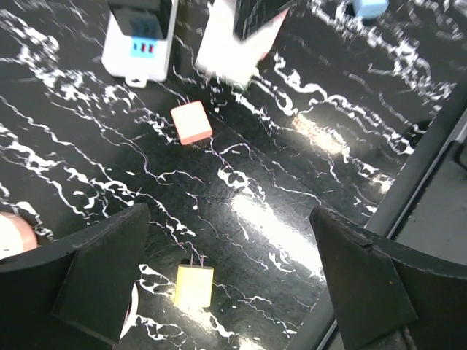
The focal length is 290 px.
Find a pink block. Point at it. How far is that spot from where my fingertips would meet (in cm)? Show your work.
Where the fingertips would meet: at (230, 214), depth ≈ 14.9 cm
Pink block: at (190, 119), depth ≈ 36.0 cm
Forward = object depth - fingertip depth = 36.0 - 14.9 = 21.1 cm
Right of the fingertips ≈ -5.3 cm
Down from the fingertips ≈ -9.2 cm
Distance = √(forward² + right² + down²) = √(21.1² + (-5.3)² + (-9.2)²) = 23.6 cm
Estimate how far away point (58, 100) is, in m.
0.378
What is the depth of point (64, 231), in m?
0.351
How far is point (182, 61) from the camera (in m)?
0.401
